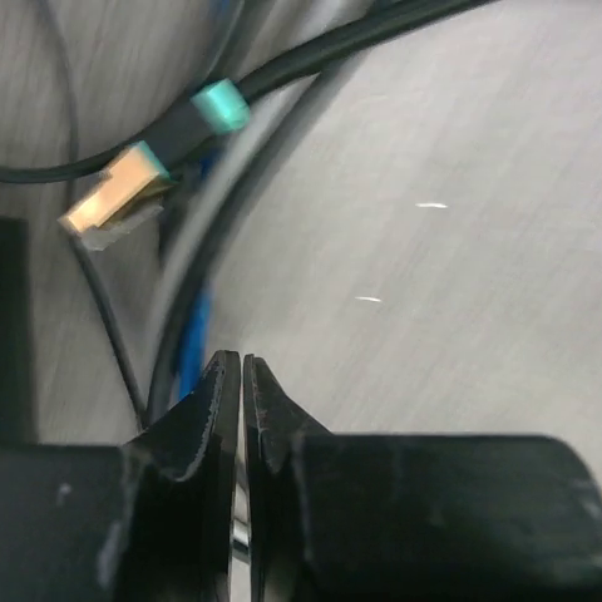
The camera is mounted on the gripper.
[request] Side offset from my fingertips to the gold-tipped plug at (114, 201), in meters?
[reply] Left by 0.027 m
[request] How far past the fingertips, in the pointing direction, is the gold-tipped plug at (114, 201), in meters?
[reply] 0.008 m
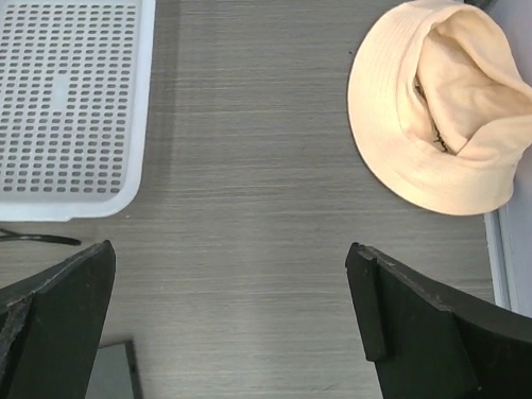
[request] Side offset from my fingertips to the white plastic basket at (26, 208), in meters?
[reply] Left by 0.192 m
[request] How far past the fingertips, in the pointing direction, is the bucket hat at (445, 109), in meters?
[reply] 0.310 m
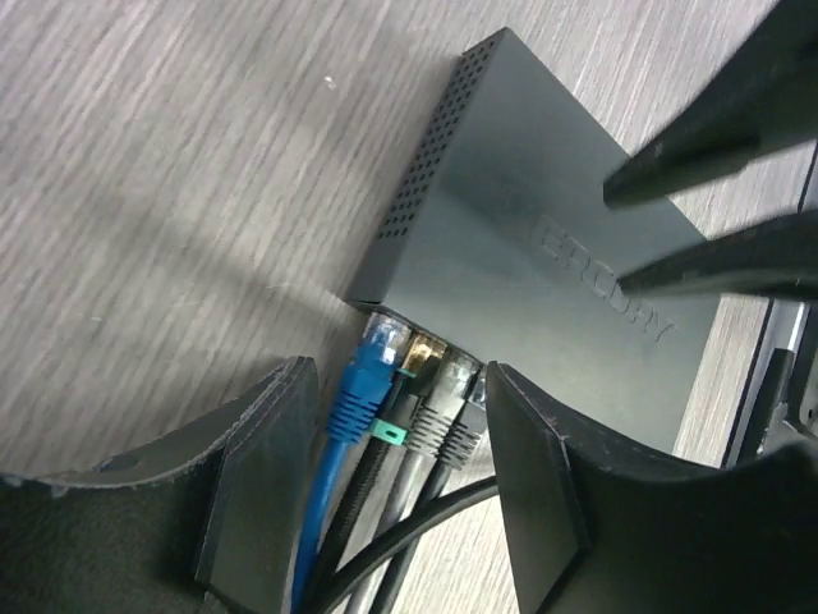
[request] Side offset from my fingertips to the switch at (537, 256), in meters?
[reply] Right by 0.047 m
[request] How far past the fingertips, in the pointing direction, is the switch at (537, 256), in meters?
[reply] 0.040 m
